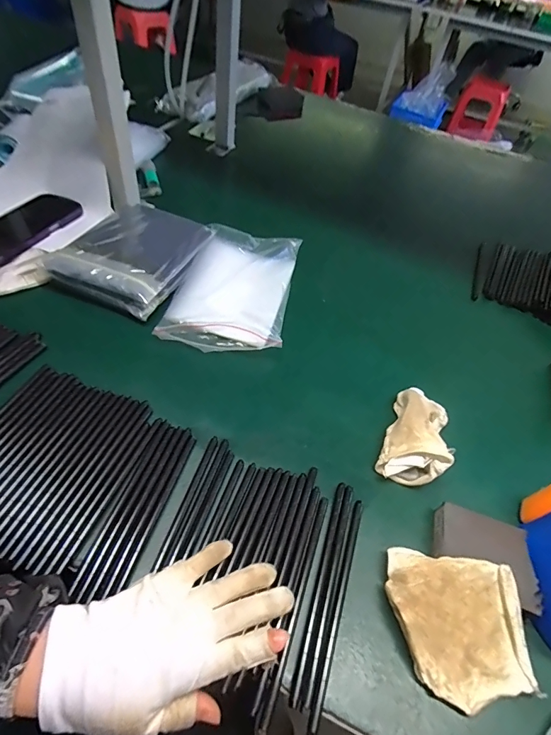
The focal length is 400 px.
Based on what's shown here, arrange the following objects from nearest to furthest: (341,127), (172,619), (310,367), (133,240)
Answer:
(172,619)
(310,367)
(133,240)
(341,127)

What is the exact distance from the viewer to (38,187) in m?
0.64

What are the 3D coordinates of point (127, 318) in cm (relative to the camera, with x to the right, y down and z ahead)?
(-18.7, -6.2, 50.7)

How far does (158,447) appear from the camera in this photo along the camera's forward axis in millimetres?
395

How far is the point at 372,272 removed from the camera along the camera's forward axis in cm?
63.9

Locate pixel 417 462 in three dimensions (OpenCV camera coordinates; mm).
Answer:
(140, 94, 398)

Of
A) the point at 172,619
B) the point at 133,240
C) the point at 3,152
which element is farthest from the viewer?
the point at 3,152

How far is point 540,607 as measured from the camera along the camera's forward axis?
0.33 meters

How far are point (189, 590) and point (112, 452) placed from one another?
6.09 inches

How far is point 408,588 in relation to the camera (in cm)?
32.1

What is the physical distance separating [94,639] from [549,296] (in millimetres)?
723

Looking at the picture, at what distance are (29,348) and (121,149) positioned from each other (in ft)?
1.00

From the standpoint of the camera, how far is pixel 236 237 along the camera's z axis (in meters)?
0.62

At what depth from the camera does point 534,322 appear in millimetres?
618

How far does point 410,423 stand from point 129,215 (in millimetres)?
491

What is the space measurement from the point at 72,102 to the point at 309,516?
2.406 ft

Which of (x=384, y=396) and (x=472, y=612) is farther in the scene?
(x=384, y=396)

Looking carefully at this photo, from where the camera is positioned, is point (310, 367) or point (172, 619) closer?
point (172, 619)

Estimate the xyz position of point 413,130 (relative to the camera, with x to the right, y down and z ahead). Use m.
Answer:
(0.363, -0.624, 1.061)

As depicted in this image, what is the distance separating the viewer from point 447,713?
295mm

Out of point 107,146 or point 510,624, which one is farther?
point 107,146

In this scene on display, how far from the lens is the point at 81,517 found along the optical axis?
1.132 feet

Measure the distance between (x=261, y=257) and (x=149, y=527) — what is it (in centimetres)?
39.7
